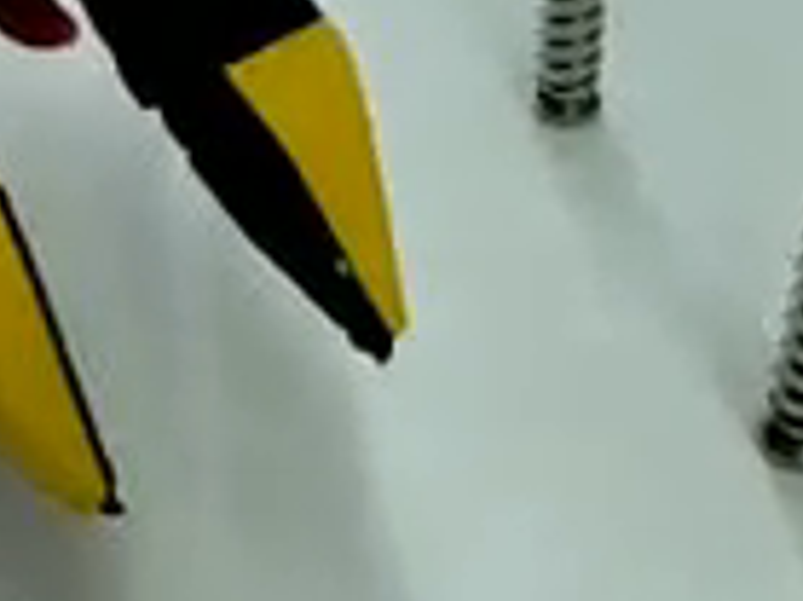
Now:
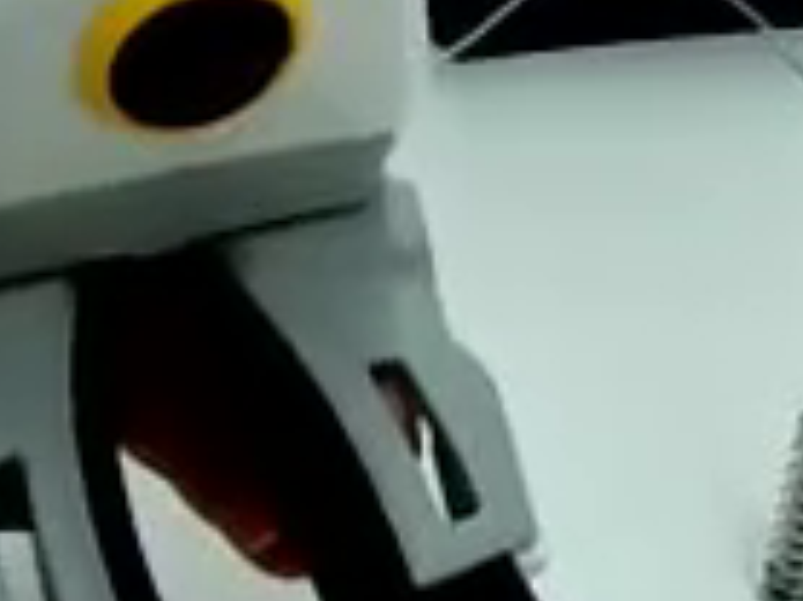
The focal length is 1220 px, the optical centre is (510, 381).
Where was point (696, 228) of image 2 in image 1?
out of view
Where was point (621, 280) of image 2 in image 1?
out of view
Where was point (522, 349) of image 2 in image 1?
out of view
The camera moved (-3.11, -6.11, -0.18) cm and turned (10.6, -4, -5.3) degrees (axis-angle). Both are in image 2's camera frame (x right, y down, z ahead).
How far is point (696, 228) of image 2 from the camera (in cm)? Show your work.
Match in image 1: out of view, so can't triangulate
Estimated depth ≈ 44.6 cm
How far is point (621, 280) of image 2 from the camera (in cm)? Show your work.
Match in image 1: out of view, so can't triangulate
Estimated depth ≈ 41.1 cm
